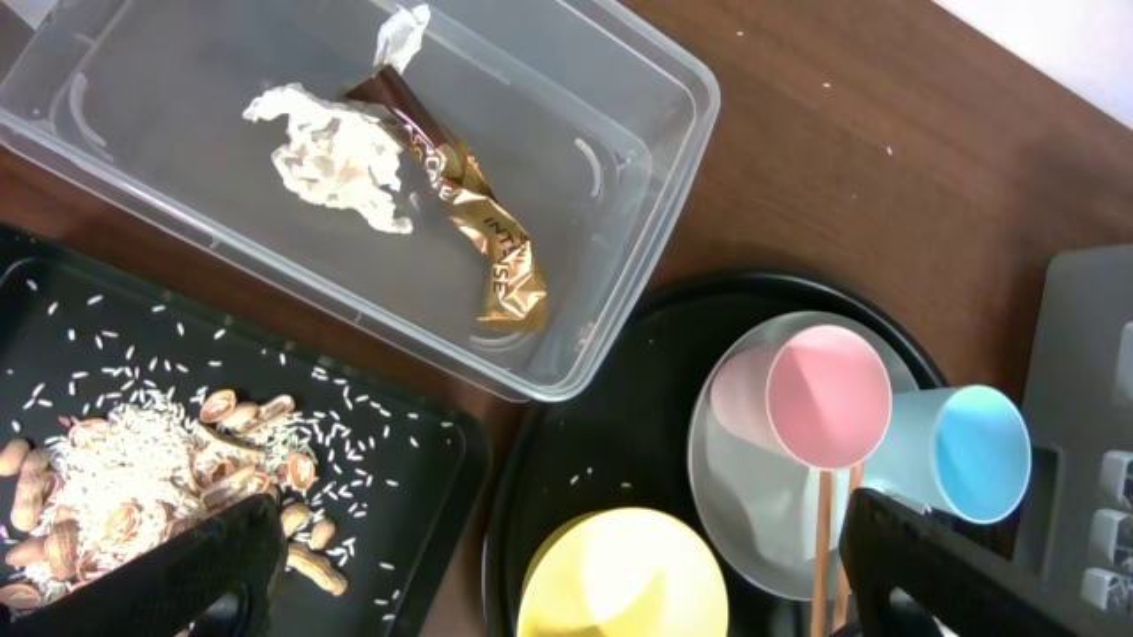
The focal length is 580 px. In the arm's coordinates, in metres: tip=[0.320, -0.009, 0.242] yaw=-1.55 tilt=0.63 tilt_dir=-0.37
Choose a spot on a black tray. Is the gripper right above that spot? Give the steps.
Black tray: pixel (411, 528)
Where the gripper would land: (451, 426)
Offset right in the picture: about -0.020 m
Offset up in the picture: about -0.058 m
Picture right, in the arm's axes = (cos(yaw), sin(yaw)) = (cos(-1.55), sin(-1.55)) = (0.021, -1.000)
Picture up, in the arm's axes = (-sin(yaw), cos(yaw)) = (1.000, 0.021)
Move = offset right * picture right + offset up * picture up = -0.020 * (0.021, -1.000) + (-0.058) * (1.000, 0.021) = (-0.058, 0.019) m
New position = tip + move = (0.320, -0.009) + (-0.058, 0.019) = (0.262, 0.010) m
Length of the move = sqrt((-0.058)^2 + 0.019^2) = 0.061 m
Lined up (within 0.02 m)? 0.061 >= 0.02, so no
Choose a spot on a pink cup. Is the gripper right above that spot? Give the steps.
Pink cup: pixel (801, 399)
Where the gripper would land: (451, 426)
Offset right in the picture: about 0.186 m
Offset up in the picture: about 0.017 m
Picture right, in the arm's axes = (cos(yaw), sin(yaw)) = (cos(-1.55), sin(-1.55)) = (0.021, -1.000)
Picture up, in the arm's axes = (-sin(yaw), cos(yaw)) = (1.000, 0.021)
Move = offset right * picture right + offset up * picture up = 0.186 * (0.021, -1.000) + 0.017 * (1.000, 0.021) = (0.021, -0.186) m
New position = tip + move = (0.320, -0.009) + (0.021, -0.186) = (0.341, -0.195) m
Length of the move = sqrt(0.021^2 + (-0.186)^2) = 0.187 m
Lined up (within 0.02 m)? 0.187 >= 0.02, so no
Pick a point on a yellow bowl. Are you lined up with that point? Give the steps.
Yellow bowl: pixel (624, 581)
Where the gripper would land: (451, 426)
Offset right in the picture: about 0.106 m
Offset up in the picture: about -0.094 m
Picture right, in the arm's axes = (cos(yaw), sin(yaw)) = (cos(-1.55), sin(-1.55)) = (0.021, -1.000)
Picture up, in the arm's axes = (-sin(yaw), cos(yaw)) = (1.000, 0.021)
Move = offset right * picture right + offset up * picture up = 0.106 * (0.021, -1.000) + (-0.094) * (1.000, 0.021) = (-0.092, -0.108) m
New position = tip + move = (0.320, -0.009) + (-0.092, -0.108) = (0.228, -0.117) m
Length of the move = sqrt((-0.092)^2 + (-0.108)^2) = 0.142 m
Lined up (within 0.02 m)? 0.142 >= 0.02, so no
